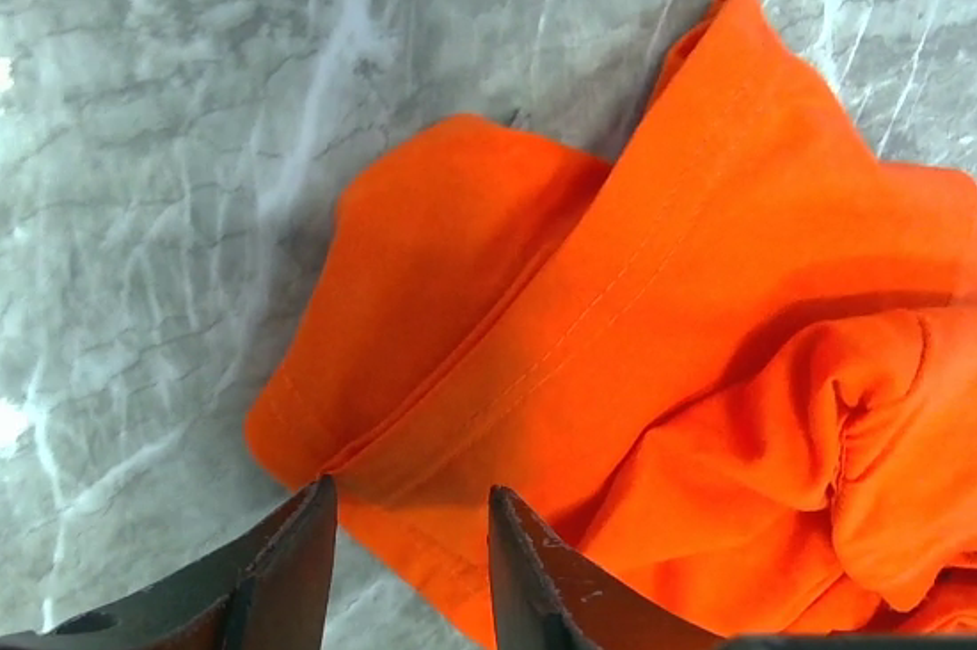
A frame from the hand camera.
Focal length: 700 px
**Is the fingertip distance to the orange cloth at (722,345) shorter than 35 mm? Answer yes or no.**
No

